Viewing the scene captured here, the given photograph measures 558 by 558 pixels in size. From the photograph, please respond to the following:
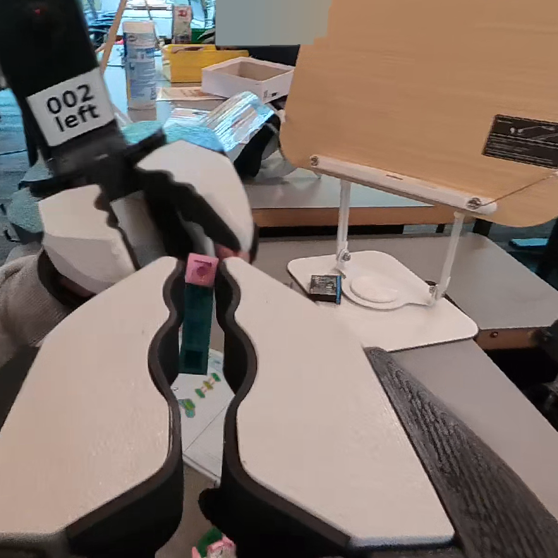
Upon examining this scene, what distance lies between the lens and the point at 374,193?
36.08 inches

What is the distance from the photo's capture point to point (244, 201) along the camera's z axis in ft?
0.57

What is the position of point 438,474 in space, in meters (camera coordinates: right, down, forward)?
(0.022, 0.028, 0.075)

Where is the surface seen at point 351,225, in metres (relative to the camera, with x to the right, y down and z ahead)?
(0.106, -0.086, 0.856)

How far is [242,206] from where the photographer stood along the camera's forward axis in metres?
0.17

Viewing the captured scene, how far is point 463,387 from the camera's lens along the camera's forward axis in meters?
0.55

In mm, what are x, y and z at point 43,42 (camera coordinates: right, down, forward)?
(-107, -106, 219)

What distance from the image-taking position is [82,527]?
6.1 cm

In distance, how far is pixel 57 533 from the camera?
0.195 ft

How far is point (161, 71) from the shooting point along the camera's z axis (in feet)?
6.41

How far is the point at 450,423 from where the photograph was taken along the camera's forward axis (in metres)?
0.08

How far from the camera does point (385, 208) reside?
854mm
